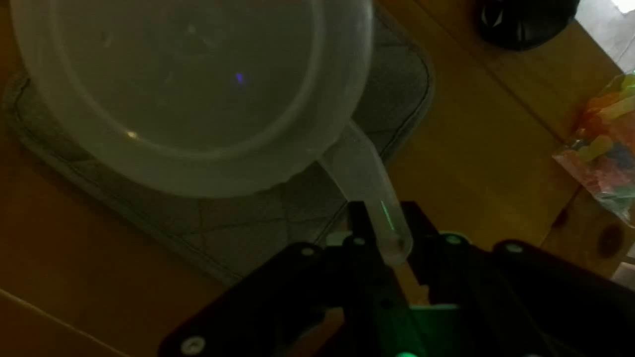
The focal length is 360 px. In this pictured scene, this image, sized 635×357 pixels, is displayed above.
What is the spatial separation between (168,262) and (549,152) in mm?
293

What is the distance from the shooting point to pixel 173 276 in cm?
23.7

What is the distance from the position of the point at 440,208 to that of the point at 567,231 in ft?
0.381

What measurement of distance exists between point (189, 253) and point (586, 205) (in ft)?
1.020

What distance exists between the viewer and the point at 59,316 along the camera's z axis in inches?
8.86

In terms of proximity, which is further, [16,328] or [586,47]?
[586,47]

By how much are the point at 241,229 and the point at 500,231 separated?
198 millimetres

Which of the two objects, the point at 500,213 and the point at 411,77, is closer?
the point at 411,77

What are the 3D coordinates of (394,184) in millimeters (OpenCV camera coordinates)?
(55, 3, 263)

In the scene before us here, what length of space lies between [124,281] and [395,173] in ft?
0.636

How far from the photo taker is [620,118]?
27.7 cm

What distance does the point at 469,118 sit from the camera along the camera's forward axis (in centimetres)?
27.0

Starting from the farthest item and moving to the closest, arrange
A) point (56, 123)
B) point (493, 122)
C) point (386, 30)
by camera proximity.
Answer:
1. point (493, 122)
2. point (386, 30)
3. point (56, 123)

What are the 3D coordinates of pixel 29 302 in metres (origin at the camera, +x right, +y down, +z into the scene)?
(-0.175, 0.074, 0.221)

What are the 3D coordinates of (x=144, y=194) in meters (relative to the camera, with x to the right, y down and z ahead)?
(-0.108, 0.009, 0.226)

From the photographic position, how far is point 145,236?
0.231 m

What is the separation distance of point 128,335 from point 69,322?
0.035 m

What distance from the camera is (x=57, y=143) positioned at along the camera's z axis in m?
0.214

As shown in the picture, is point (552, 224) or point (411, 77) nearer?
point (411, 77)

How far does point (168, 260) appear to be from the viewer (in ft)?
0.771

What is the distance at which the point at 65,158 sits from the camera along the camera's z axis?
0.705 ft

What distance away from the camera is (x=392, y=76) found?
0.246 metres

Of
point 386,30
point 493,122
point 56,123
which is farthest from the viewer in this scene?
point 493,122
